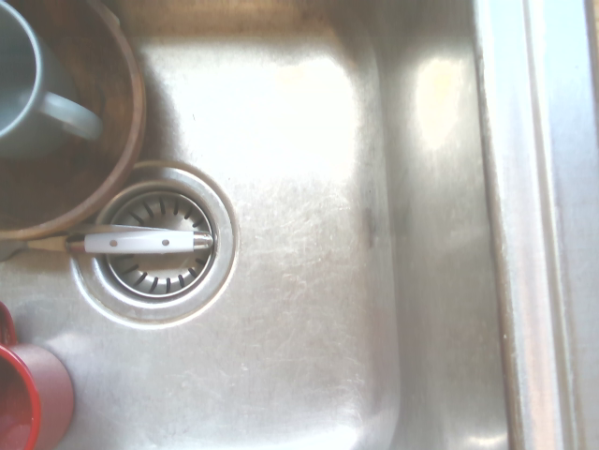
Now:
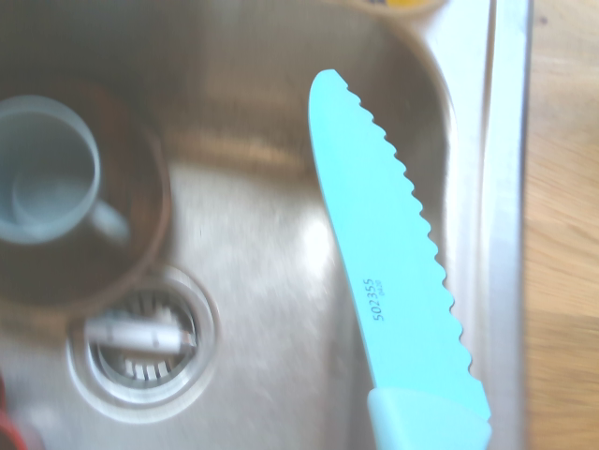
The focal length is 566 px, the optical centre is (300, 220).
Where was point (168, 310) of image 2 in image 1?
[174, 207]
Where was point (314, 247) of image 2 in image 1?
[325, 106]
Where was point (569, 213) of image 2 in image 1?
out of view
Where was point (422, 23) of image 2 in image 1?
out of view
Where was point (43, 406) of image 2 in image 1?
[60, 330]
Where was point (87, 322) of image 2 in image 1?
[88, 238]
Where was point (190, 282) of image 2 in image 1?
[192, 172]
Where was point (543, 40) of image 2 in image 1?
out of view
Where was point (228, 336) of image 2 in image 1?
[246, 223]
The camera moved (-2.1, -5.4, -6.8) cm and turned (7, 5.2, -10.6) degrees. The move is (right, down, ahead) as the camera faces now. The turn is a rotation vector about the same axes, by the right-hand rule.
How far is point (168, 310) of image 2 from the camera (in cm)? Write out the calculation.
In image 1: (174, 207)
Lens distortion: small
Without the rotation = (174, 207) rotated by (-7, -5.2, 10.6) degrees = (117, 248)
Disparity in y = 248 − 310 = -62 px
Pixels from centre = 248 − 220 = 28 px
Depth = (focal length × move down − pixels from centre × move ahead) ÷ disparity = (566 × (-5.4) − 28 × (-6.8)) ÷ (-62) = (-3056.4 − (-190.4)) ÷ (-62) = -2866 ÷ (-62) = 46.2 cm
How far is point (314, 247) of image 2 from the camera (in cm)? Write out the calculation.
In image 1: (325, 106)
Lens distortion: small
Without the rotation = (325, 106) rotated by (-7, -5.2, 10.6) degrees = (288, 178)
Disparity in y = 178 − 247 = -69 px
Pixels from centre = 178 − 220 = -42 px
Depth = (focal length × move down − pixels from centre × move ahead) ÷ disparity = (566 × (-5.4) − (-42) × (-6.8)) ÷ (-69) = (-3056.4 − 285.6) ÷ (-69) = -3342 ÷ (-69) = 48.4 cm
